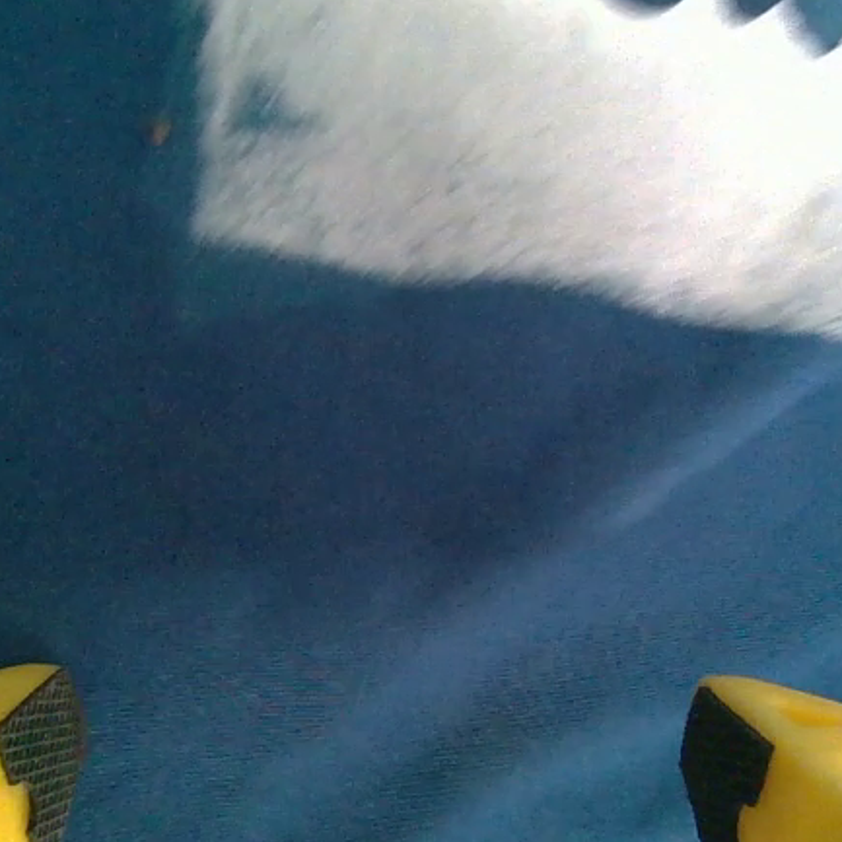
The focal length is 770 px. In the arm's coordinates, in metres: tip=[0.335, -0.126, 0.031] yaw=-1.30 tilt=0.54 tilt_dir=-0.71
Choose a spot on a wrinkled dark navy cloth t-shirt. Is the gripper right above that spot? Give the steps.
Wrinkled dark navy cloth t-shirt: pixel (384, 566)
Going straight down, the gripper lands at: (330, 658)
Gap right in the picture ≈ 0.009 m
Gap up in the picture ≈ 0.012 m
Picture right, in the arm's axes = (cos(yaw), sin(yaw)) = (cos(-1.30), sin(-1.30)) = (0.267, -0.964)
Picture up, in the arm's axes = (-sin(yaw), cos(yaw)) = (0.964, 0.267)
Move = gap right · picture right + gap up · picture up = 0.009 · (0.267, -0.964) + 0.012 · (0.964, 0.267) = (0.014, -0.005) m
Target = tip + move = (0.335, -0.126) + (0.014, -0.005) = (0.349, -0.131) m
Length of the move = √(0.014² + (-0.005)²) = 0.015 m
Lined up (within 0.02 m)? 0.015 < 0.02, so yes
